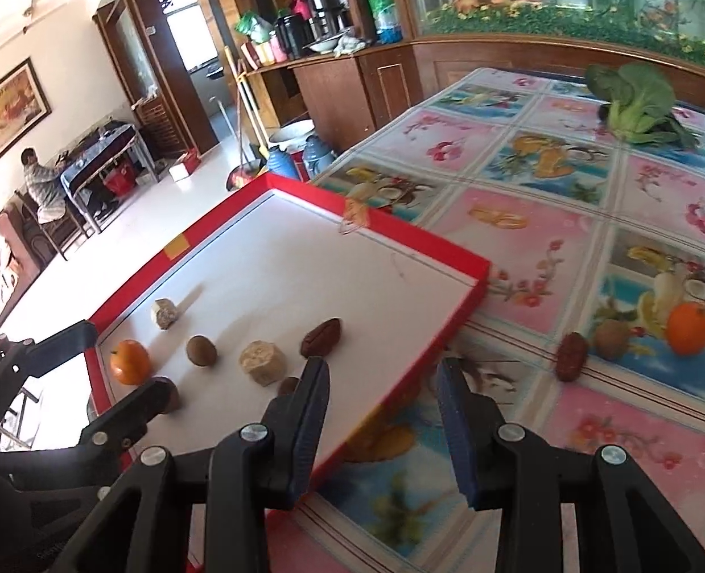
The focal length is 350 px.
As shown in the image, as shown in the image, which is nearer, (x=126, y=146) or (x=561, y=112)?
(x=561, y=112)

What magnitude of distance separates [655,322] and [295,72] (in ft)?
5.734

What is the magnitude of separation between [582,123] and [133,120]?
5003 mm

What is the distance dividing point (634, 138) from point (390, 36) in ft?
4.103

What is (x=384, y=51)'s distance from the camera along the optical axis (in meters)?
1.202

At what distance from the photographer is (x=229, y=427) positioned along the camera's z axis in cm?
19.6

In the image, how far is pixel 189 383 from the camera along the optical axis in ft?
0.739

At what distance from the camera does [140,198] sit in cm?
297.1

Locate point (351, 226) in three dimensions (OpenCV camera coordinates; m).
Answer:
(-0.001, -0.051, 0.295)

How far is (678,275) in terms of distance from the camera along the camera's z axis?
0.172 m

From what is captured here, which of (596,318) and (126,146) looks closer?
(596,318)

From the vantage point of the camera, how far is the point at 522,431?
73mm

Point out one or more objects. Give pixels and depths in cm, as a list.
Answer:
- brown fruit (610, 339): 15.3 cm
- leafy green vegetable (636, 104): 25.6 cm
- floral tablecloth (499, 233): 25.7 cm

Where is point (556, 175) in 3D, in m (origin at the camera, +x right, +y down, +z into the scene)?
(0.196, -0.107, 0.286)

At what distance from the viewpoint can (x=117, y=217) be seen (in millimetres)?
2875

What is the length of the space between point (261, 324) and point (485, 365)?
15.5cm

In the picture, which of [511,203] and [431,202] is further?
[431,202]

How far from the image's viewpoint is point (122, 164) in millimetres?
3204
